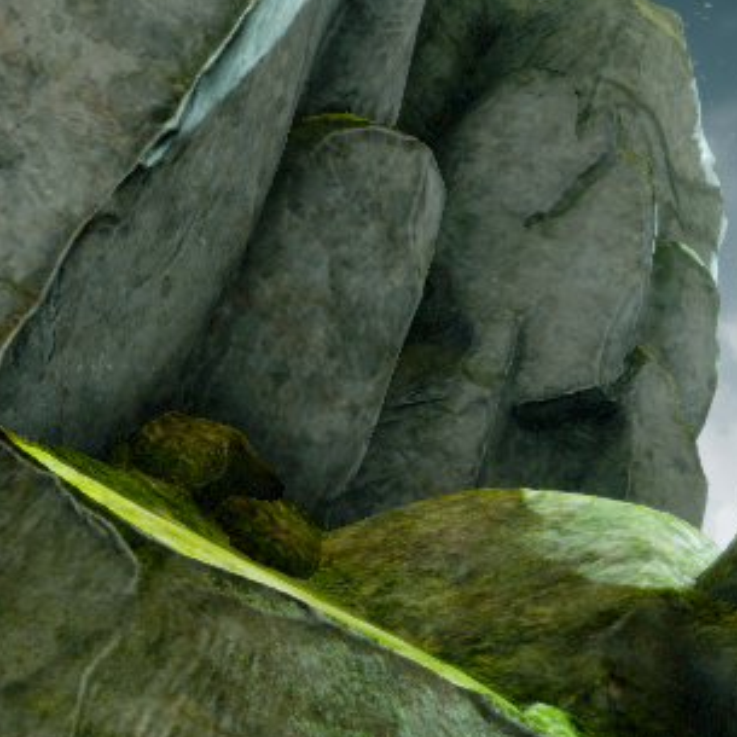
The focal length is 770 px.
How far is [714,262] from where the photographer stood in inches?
458

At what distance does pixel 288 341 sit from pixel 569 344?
3681 millimetres

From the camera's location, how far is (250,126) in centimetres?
522

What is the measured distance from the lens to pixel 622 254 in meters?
9.28

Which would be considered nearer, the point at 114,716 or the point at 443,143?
the point at 114,716

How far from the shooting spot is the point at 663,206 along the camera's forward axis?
34.8 ft

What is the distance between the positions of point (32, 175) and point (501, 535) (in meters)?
3.68

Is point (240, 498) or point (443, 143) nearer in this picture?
point (240, 498)

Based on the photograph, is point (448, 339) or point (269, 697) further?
point (448, 339)

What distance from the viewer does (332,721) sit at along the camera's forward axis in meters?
2.49

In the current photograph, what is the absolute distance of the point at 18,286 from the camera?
3.62 metres

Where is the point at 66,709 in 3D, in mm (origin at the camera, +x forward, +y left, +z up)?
(2161, 935, -1058)

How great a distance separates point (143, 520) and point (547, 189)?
8.00 m

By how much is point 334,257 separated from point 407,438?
2393 mm

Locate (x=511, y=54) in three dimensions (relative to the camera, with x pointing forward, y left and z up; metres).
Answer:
(11.41, -1.74, 3.96)

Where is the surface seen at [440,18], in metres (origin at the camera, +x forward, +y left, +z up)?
(11.42, -0.83, 4.48)

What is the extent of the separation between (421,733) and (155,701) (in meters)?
0.98

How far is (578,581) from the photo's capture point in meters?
4.58

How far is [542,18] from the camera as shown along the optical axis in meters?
11.3

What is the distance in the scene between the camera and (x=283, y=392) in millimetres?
6457

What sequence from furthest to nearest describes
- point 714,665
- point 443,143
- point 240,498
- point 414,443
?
point 443,143 > point 414,443 > point 240,498 > point 714,665

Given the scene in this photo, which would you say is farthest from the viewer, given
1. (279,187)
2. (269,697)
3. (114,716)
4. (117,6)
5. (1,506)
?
(279,187)

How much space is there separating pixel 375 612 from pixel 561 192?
6.55 m
